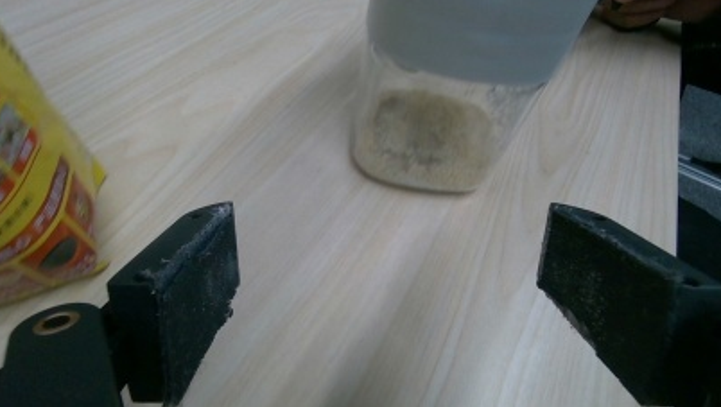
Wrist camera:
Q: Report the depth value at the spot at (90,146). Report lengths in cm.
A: 18.2 centimeters or so.
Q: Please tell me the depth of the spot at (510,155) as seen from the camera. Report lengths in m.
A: Its depth is about 0.215 meters.
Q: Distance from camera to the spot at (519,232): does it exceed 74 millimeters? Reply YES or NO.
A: YES
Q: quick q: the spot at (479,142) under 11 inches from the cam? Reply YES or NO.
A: YES
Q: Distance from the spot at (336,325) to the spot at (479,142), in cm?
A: Straight line: 9.5 centimeters.
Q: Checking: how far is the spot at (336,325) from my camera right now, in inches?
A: That's 5.8 inches.
